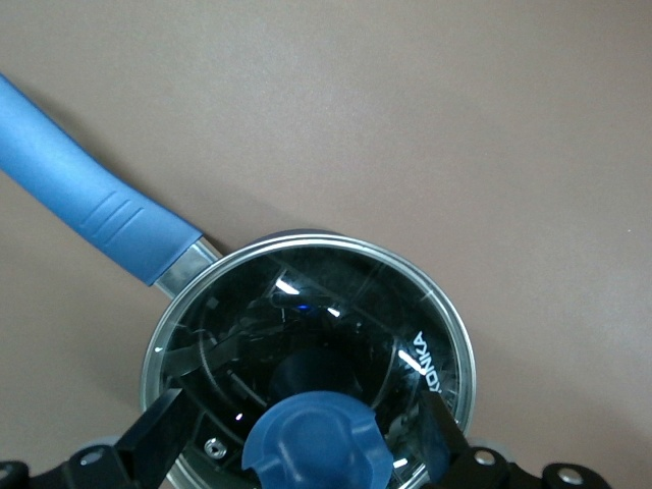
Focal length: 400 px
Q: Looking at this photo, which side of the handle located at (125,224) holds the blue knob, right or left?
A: right
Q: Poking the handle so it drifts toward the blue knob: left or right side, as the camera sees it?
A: left
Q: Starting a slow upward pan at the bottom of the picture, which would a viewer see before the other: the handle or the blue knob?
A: the blue knob
